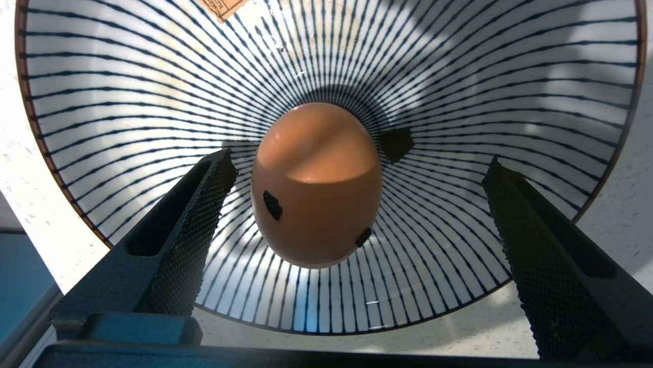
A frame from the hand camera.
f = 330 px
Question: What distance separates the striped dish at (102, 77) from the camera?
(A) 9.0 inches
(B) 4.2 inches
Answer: (B) 4.2 inches

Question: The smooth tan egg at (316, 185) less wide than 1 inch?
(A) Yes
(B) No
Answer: (B) No

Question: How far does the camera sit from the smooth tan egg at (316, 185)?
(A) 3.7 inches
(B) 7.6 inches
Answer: (A) 3.7 inches

